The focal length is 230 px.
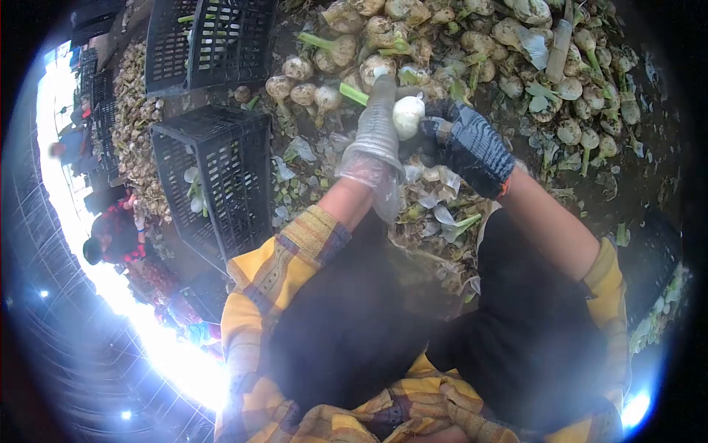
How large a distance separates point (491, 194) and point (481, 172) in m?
0.032

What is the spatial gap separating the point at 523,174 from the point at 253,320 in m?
0.315

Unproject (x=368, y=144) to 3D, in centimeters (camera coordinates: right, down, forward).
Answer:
(1.7, -7.8, 22.9)

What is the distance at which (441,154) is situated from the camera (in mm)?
246

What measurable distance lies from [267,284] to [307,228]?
0.075 metres

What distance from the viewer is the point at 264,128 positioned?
0.518 meters

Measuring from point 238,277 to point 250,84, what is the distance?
493 mm

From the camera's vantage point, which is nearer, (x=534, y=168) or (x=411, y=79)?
(x=411, y=79)

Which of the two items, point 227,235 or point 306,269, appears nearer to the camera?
point 306,269

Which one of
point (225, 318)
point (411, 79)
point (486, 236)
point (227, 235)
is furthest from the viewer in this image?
point (227, 235)

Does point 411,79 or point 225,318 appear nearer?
point 225,318

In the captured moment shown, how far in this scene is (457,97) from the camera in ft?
1.032

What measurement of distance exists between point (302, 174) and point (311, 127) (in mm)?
137

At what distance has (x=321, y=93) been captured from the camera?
1.250 ft

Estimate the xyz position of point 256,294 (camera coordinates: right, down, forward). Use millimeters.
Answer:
(-100, 78, 214)

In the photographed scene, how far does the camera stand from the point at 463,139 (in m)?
0.186

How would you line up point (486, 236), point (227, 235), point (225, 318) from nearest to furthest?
point (225, 318), point (486, 236), point (227, 235)

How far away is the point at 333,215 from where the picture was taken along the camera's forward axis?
0.248 metres

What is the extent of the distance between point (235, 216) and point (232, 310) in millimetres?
395

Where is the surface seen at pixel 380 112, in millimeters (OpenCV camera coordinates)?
(29, -112, 218)

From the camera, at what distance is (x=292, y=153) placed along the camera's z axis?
0.552 metres

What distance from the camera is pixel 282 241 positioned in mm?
246

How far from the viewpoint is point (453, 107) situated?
0.217 m
